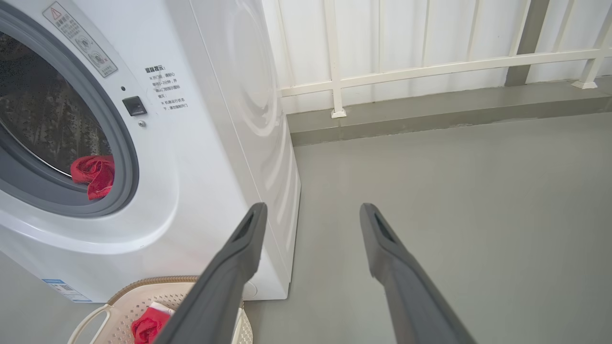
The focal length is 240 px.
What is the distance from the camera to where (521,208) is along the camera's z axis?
2.178 ft

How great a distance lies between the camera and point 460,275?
546mm

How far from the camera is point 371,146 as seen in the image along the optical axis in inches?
43.98

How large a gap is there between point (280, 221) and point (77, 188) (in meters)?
0.430

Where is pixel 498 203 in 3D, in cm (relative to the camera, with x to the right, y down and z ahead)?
(58.5, 3.3, 69.5)

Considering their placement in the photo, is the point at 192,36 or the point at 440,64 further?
the point at 440,64

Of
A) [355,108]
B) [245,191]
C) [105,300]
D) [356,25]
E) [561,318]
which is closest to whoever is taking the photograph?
[245,191]

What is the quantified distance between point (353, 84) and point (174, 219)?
3.647 feet

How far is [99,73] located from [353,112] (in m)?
1.178

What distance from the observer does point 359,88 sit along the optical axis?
1.323 meters

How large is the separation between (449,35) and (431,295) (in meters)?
1.381

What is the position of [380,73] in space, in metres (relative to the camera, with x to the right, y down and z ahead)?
(0.382, -0.610, 1.182)

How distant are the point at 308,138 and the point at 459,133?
0.715 meters

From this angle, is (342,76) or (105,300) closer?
(105,300)

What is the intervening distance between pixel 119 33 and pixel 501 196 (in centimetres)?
95.9

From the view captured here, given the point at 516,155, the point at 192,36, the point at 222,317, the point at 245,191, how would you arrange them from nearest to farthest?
the point at 222,317 → the point at 192,36 → the point at 245,191 → the point at 516,155

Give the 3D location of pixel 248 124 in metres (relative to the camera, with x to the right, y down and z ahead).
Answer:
(-0.101, -0.120, 0.409)

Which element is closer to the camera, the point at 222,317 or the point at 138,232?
the point at 222,317

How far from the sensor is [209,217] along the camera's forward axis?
387mm

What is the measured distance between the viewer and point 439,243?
0.624m

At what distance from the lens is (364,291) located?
0.559m

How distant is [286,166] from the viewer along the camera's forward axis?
693mm

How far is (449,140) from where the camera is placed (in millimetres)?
1029
